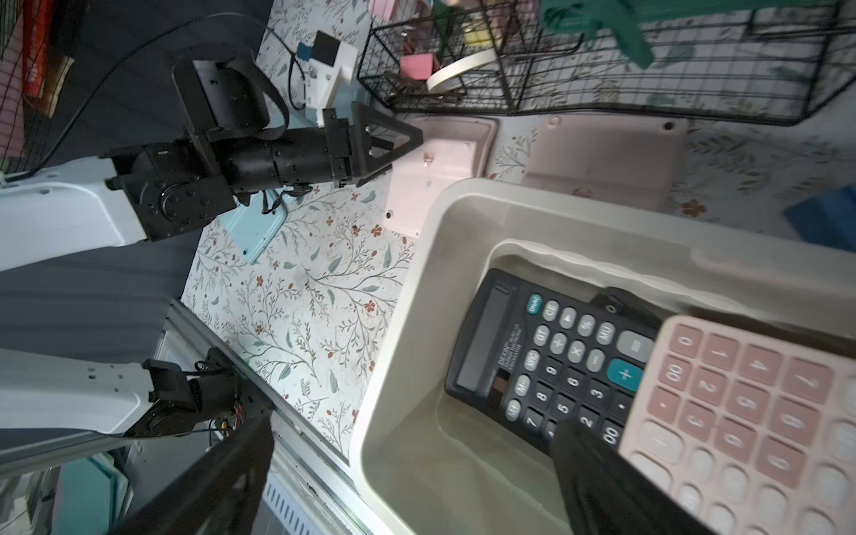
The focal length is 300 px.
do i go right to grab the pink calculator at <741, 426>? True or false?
True
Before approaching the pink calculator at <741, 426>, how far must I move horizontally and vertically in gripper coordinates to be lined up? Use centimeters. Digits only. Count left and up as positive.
-18.7, -6.8
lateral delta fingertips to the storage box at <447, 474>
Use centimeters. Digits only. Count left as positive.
-2.5
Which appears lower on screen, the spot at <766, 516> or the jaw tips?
The spot at <766, 516>
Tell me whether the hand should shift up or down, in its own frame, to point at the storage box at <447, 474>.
down
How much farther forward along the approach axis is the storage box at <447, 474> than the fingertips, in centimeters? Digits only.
8.0
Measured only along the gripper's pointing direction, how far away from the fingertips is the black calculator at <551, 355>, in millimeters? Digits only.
131
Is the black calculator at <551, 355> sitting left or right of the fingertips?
right
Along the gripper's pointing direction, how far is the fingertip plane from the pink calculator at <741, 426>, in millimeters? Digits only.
54
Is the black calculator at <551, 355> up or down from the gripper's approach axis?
down
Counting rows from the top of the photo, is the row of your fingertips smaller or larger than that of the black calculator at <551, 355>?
Larger
